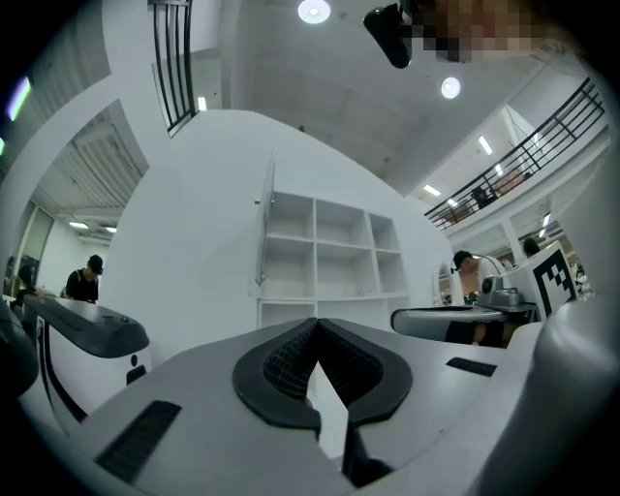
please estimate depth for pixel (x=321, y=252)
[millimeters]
966 millimeters.

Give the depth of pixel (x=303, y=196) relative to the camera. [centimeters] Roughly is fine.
91 centimeters.

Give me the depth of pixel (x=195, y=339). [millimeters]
576 millimeters.

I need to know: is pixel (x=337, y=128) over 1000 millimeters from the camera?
Yes.

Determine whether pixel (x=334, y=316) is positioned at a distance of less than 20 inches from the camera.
No.

